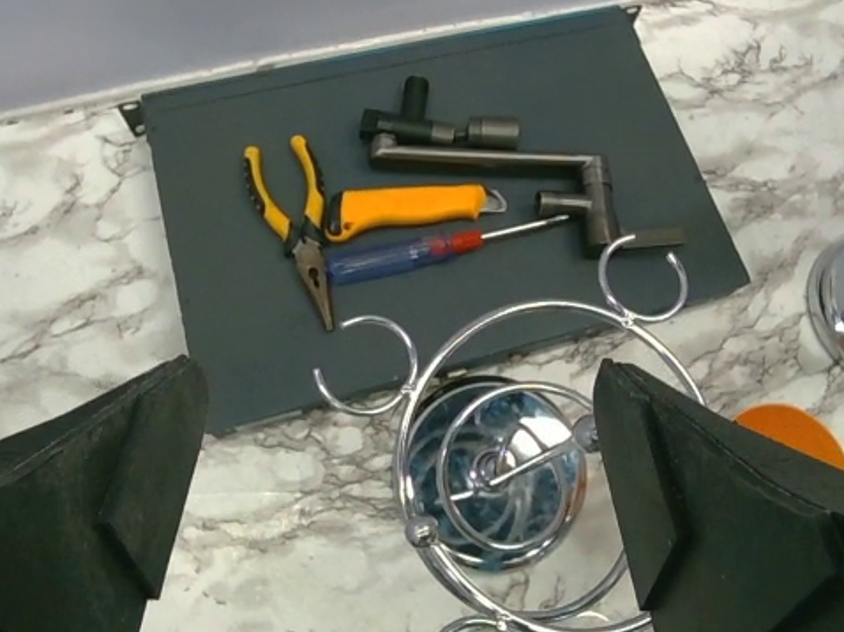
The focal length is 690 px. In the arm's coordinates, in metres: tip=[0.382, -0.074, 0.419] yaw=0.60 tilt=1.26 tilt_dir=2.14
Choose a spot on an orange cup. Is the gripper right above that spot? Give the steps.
Orange cup: at (786, 424)
Where the gripper would land: (369, 514)
Error right in the image ~ 0.244 m
Error up in the image ~ 0.040 m
Image right, in the arm's axes = (cos(yaw), sin(yaw)) = (cos(0.60), sin(0.60)) = (0.825, 0.565)
Image up, in the arm's axes = (-sin(yaw), cos(yaw)) = (-0.565, 0.825)
Move = error right * image right + error up * image up = 0.244 * (0.825, 0.565) + 0.040 * (-0.565, 0.825) = (0.179, 0.171) m
Target = tip + move = (0.382, -0.074) + (0.179, 0.171) = (0.561, 0.097) m
Distance to move = sqrt(0.179**2 + 0.171**2) = 0.248 m
Lined up (within 0.02 m)? 0.248 >= 0.02, so no
